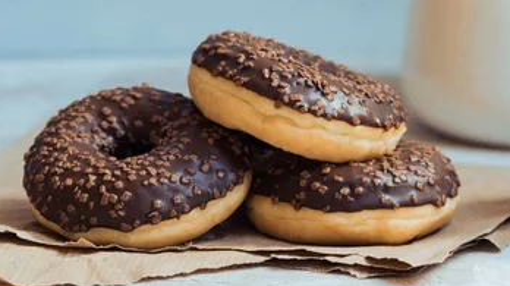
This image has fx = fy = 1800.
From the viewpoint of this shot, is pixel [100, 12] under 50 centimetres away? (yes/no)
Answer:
No.
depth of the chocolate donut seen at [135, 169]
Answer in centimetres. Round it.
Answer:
71 centimetres.
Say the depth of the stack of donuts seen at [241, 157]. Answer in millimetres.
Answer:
737 millimetres.
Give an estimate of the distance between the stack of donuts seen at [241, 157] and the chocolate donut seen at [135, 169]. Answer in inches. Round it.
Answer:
2 inches.
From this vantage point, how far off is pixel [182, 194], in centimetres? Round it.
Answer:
71 centimetres.
